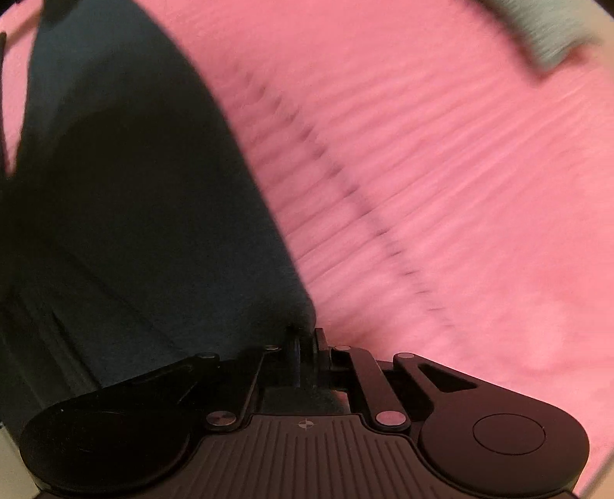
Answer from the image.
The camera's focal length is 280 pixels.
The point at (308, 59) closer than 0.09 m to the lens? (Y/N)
N
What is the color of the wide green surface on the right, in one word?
Pink
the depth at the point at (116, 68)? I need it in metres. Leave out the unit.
0.194
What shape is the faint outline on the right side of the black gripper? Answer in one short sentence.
The outline is an oval.
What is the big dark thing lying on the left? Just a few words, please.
a piece of dark cloth
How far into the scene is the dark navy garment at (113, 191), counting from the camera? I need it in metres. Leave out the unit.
0.186
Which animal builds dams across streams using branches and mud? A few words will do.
the beaver
